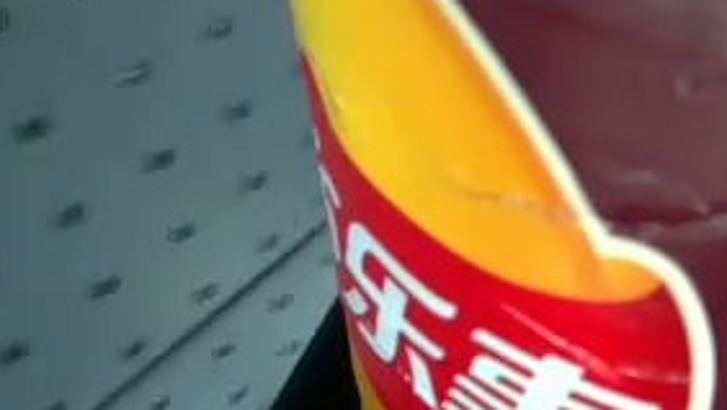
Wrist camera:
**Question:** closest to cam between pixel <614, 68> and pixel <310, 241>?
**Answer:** Pixel <614, 68>.

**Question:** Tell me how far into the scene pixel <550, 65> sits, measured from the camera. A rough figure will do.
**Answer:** About 0.04m.

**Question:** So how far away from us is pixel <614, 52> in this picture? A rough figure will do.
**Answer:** About 0.04m.

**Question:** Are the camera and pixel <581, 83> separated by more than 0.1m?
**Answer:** Nope.

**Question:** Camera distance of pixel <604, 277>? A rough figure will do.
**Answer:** About 0.05m.

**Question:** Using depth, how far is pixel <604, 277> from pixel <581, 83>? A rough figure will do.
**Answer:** About 0.01m.

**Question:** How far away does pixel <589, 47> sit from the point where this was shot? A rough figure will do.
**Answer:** About 0.04m.

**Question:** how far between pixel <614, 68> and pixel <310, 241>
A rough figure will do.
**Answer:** About 0.24m.

